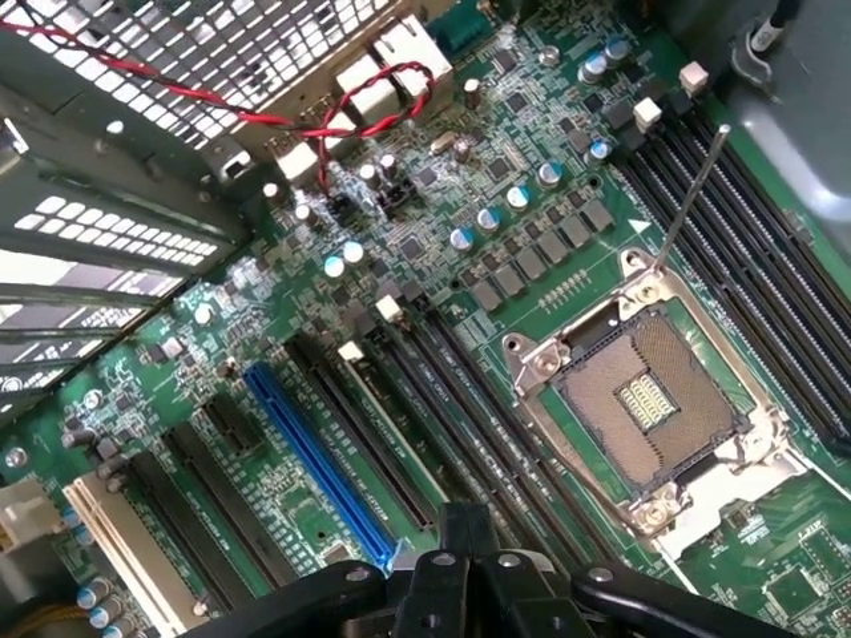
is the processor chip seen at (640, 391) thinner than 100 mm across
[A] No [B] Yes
B
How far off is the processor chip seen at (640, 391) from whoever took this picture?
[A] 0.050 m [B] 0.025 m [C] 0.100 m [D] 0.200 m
D
